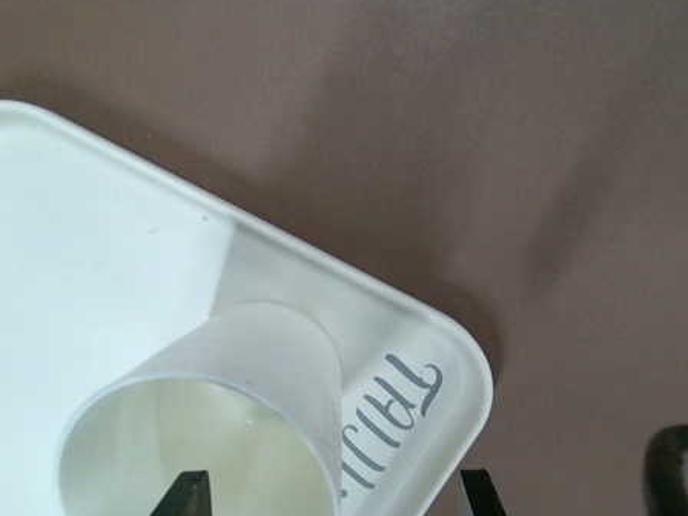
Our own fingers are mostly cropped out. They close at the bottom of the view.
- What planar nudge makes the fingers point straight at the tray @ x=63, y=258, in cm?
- 11 centimeters left, then 6 centimeters up
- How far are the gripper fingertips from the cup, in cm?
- about 6 centimeters
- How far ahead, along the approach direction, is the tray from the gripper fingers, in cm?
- about 7 centimeters
